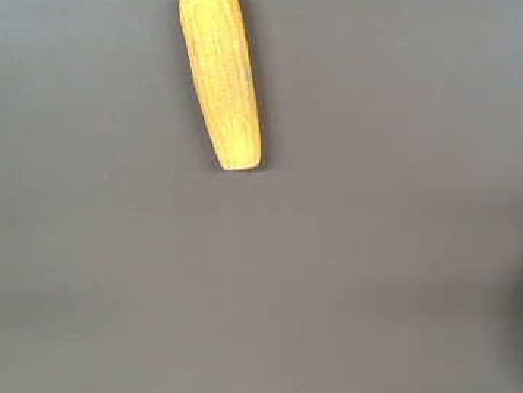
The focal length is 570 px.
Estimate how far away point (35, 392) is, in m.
0.601
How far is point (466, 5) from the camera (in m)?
0.495
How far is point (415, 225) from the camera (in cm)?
55.3
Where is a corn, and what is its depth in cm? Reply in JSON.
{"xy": [210, 12], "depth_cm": 45.3}
